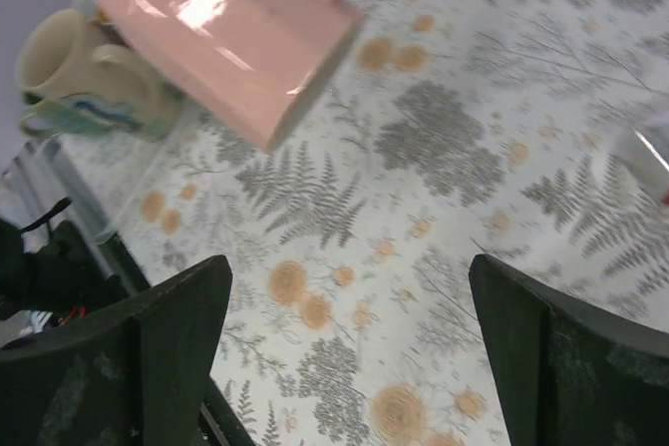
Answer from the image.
### Sweeping the cream mug at (79,71) farther from the pink mug at (243,31): fingers go on which side of the cream mug at (79,71), right or left, in the camera view?
Right

### Lowering the maximum range of a depth filter until one of the cream mug at (79,71) or the pink mug at (243,31) is dropped, which goes first?
The cream mug

### Along the image's horizontal, which way should someone push the cream mug at (79,71) to move it toward the pink mug at (243,31), right or left?
Right

